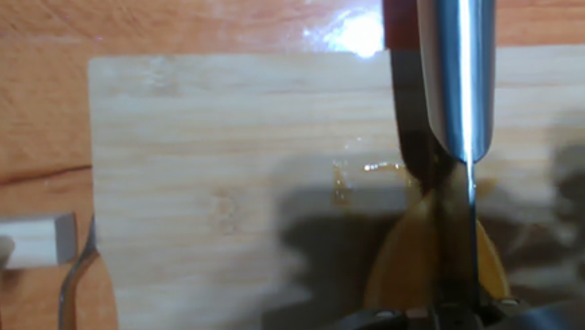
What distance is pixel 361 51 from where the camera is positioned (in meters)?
0.264

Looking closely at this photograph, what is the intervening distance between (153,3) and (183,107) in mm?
51

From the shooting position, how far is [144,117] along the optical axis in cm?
25.5

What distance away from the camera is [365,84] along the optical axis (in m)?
0.250

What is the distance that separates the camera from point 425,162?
0.822 feet

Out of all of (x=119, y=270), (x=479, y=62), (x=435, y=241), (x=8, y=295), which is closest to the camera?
(x=479, y=62)

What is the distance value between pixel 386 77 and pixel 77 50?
5.27 inches

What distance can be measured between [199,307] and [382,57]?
5.06 inches

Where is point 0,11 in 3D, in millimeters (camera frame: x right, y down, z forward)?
(-124, -66, 274)

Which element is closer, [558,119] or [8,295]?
[558,119]

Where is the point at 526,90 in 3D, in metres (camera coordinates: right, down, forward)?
(0.098, -0.031, 0.247)

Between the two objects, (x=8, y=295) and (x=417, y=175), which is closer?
(x=417, y=175)

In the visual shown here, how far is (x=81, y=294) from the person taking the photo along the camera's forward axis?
0.278 meters

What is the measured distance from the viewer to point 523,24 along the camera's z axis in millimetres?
260

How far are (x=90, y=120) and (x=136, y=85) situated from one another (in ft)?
0.108

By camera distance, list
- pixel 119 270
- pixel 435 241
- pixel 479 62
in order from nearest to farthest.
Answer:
pixel 479 62 → pixel 435 241 → pixel 119 270

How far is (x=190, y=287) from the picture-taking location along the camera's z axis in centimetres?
25.8

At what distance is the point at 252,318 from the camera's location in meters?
0.257

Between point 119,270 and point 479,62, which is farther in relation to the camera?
point 119,270

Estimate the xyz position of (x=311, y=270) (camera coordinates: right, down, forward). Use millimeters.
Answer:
(8, 44, 255)

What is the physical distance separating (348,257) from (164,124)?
9.4 centimetres

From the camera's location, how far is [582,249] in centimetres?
24.8

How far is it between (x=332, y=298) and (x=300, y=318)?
1.6 centimetres
